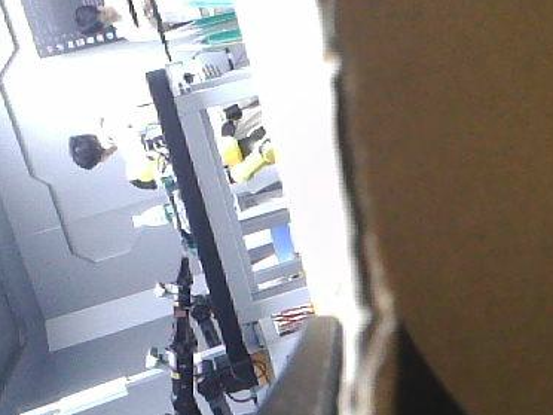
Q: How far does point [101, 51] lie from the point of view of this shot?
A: 554 cm.
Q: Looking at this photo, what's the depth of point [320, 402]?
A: 9 cm.
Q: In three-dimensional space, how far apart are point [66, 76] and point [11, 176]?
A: 85 cm.
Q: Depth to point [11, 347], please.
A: 571 cm.
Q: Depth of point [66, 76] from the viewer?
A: 553 cm.
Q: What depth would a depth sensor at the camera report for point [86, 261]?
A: 592 cm.
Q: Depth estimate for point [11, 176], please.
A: 567 cm.
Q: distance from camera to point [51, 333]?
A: 593 cm.
